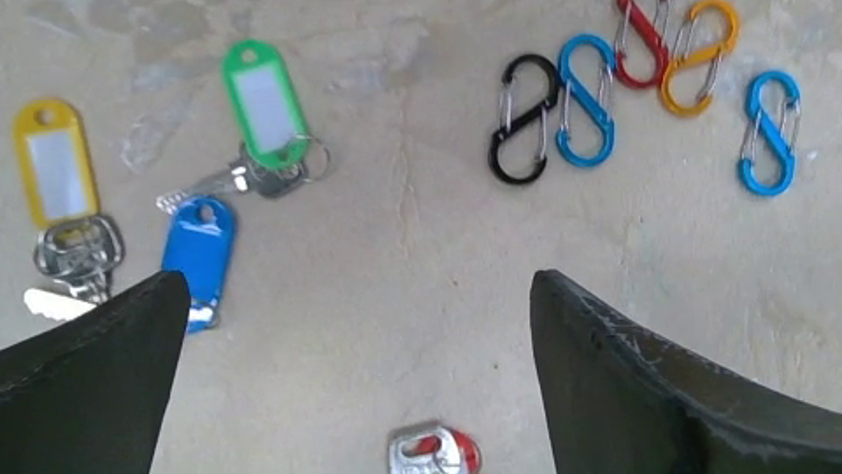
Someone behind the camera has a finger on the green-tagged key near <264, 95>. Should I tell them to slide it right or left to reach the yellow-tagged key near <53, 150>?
Left
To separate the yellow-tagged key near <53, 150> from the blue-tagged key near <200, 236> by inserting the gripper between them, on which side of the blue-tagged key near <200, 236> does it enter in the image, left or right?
Left
